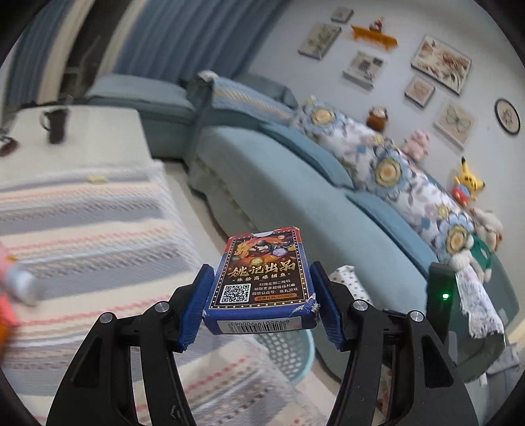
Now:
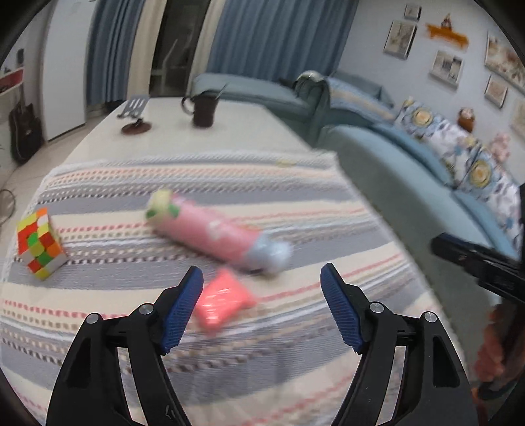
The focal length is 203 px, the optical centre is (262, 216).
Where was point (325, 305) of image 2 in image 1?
[68, 341]
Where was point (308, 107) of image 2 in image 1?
[194, 109]
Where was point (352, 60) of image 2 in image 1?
[264, 62]
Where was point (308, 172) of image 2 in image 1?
[119, 187]
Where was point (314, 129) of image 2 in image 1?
[197, 132]
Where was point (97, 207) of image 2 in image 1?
out of view
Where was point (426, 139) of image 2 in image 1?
[325, 139]
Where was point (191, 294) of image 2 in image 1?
on the gripper
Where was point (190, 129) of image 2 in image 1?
[46, 146]
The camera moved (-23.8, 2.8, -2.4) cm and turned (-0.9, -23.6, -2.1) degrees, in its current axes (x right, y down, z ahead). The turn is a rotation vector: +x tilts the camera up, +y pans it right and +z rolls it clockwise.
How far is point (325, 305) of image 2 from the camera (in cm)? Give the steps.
Same point in image 1: (68, 341)
Lens distortion: too large to triangulate
Depth ≈ 21.6 cm
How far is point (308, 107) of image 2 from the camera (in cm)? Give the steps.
Same point in image 1: (194, 109)
Lens distortion: too large to triangulate
Depth ≈ 115.8 cm
